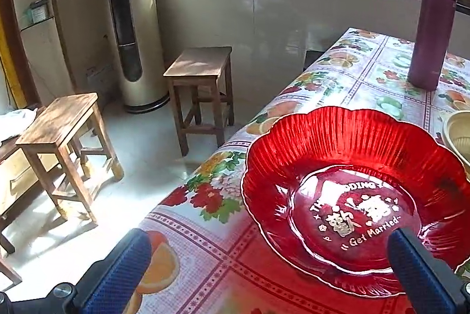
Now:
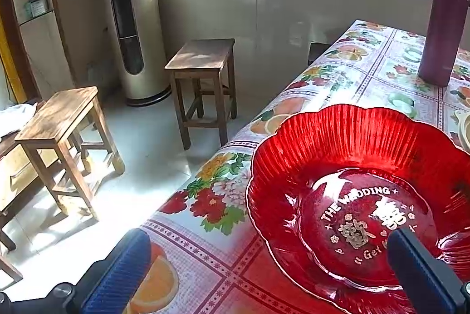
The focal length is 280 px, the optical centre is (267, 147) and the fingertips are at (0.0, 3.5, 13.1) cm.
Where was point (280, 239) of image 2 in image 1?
[272, 227]
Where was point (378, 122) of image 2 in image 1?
[364, 123]
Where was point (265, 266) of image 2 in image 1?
[258, 251]
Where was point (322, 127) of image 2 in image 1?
[312, 127]
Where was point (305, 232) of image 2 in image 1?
[295, 221]
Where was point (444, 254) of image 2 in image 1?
[426, 243]
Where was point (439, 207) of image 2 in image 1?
[422, 200]
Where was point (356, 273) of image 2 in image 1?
[343, 258]
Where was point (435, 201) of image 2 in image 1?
[418, 195]
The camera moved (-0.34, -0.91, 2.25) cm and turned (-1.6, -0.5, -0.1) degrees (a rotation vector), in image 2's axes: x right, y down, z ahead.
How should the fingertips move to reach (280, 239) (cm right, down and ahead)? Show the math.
In image 1: (272, 227)
Lens distortion: too large to triangulate
Depth by eye ~ 16.8 cm
Right of the camera ~ 0.8 cm
Down from the camera ~ 5.7 cm
From the fingertips = (right, down, depth) - fingertips = (0.8, 5.7, 16.8) - (0.0, 3.5, 13.1) = (0.8, 2.2, 3.7) cm
Would the fingertips close on that exact spot? no
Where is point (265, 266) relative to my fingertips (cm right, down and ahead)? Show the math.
In image 1: (258, 251)
Lens distortion: too large to triangulate
Depth by eye ~ 18.0 cm
Right of the camera ~ -0.2 cm
Down from the camera ~ 8.1 cm
From the fingertips = (right, down, depth) - fingertips = (-0.2, 8.1, 18.0) - (0.0, 3.5, 13.1) = (-0.2, 4.6, 4.9) cm
Would the fingertips close on that exact spot? no
